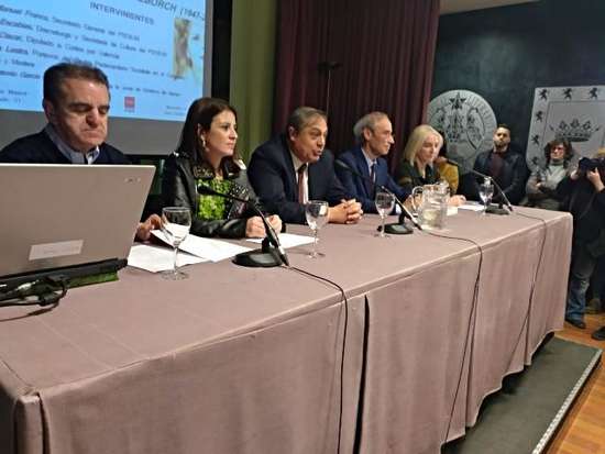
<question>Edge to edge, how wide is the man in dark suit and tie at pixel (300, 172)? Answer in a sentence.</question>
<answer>The man in dark suit and tie at pixel (300, 172) has a width of 1.4 feet.</answer>
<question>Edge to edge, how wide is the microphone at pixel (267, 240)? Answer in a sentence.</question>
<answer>The microphone at pixel (267, 240) has a width of 0.4 feet.</answer>
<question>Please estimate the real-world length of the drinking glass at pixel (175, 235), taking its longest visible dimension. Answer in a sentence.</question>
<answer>The longest measurement of the drinking glass at pixel (175, 235) is around 0.6 feet.</answer>
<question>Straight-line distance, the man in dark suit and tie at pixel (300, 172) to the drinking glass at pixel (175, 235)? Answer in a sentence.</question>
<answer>Measured in 3D, the distance from the man in dark suit and tie at pixel (300, 172) to the drinking glass at pixel (175, 235) is 4.1 feet.</answer>
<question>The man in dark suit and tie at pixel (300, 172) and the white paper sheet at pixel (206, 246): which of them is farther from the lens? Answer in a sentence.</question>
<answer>Between the white paper sheet at pixel (206, 246) and the man in dark suit and tie at pixel (300, 172), the one that lies farther from the camera is the man in dark suit and tie.</answer>
